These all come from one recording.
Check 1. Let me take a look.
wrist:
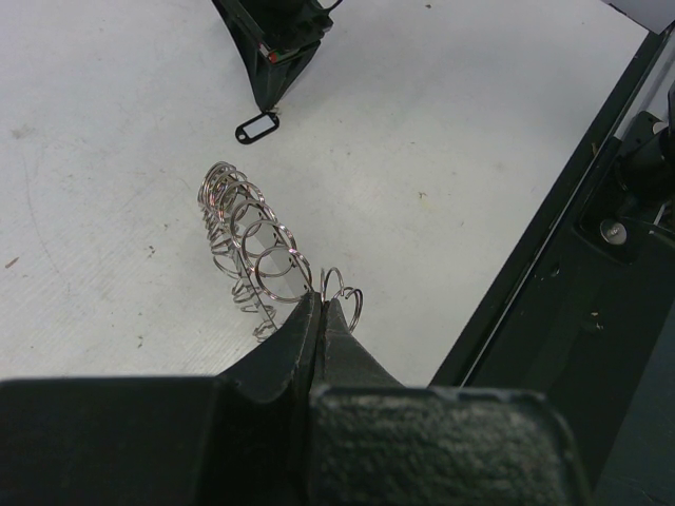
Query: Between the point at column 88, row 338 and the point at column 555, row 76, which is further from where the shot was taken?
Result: the point at column 555, row 76
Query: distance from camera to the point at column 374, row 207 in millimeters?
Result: 409 millimetres
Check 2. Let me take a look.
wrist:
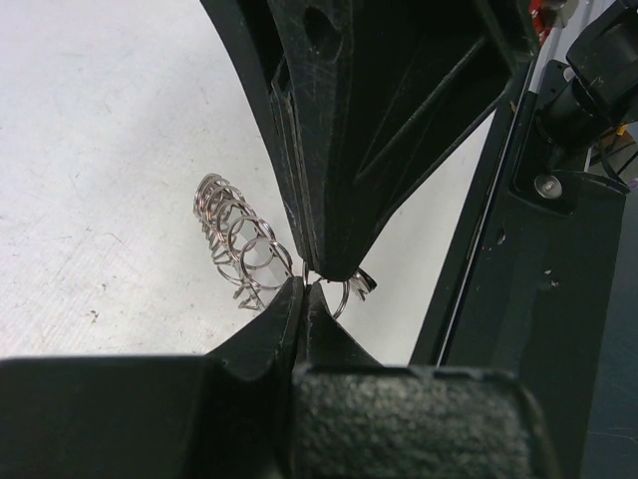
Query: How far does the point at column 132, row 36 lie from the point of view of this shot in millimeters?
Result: 436 millimetres
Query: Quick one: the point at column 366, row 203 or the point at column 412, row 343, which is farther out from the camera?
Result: the point at column 412, row 343
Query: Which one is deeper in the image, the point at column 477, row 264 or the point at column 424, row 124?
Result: the point at column 477, row 264
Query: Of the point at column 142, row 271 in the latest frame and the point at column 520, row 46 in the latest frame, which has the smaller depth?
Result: the point at column 520, row 46 in the latest frame
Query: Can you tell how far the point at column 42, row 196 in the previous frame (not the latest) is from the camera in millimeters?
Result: 368 millimetres
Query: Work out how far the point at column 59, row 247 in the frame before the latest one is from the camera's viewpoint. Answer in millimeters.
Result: 356 millimetres
